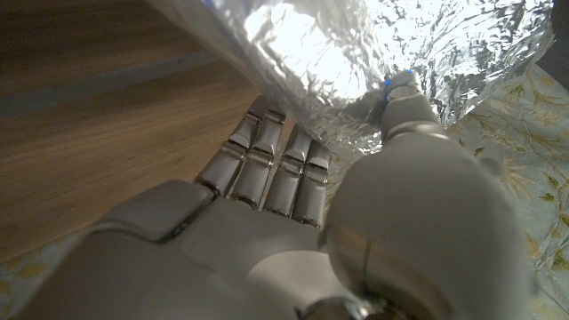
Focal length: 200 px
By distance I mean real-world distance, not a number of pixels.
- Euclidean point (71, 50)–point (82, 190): 217 mm
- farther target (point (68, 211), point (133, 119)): point (68, 211)
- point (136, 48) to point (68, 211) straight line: 289 mm
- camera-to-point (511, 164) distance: 485 mm
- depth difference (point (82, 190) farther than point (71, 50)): 126 mm
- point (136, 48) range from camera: 197 mm
